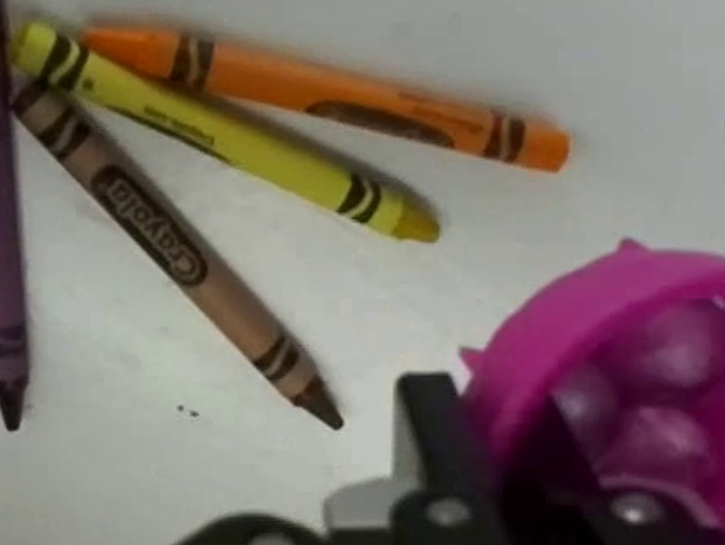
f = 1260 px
Measured point to point, the orange crayon at (345, 97) and the brown crayon at (174, 240) are 0.042 m apart.
Measured point to point, the point at (148, 64) and the point at (50, 64) are 0.018 m apart.
Measured point to point, the point at (472, 464) and the point at (408, 59) are 0.116 m apart.
Measured point to point, the point at (116, 152) and the point at (340, 150) are 0.043 m apart.
The orange crayon at (345, 97) has a depth from the camera of 0.233 m.
Weighing the brown crayon at (174, 240) against the point at (472, 464) for camera distance, the nearer is the point at (472, 464).
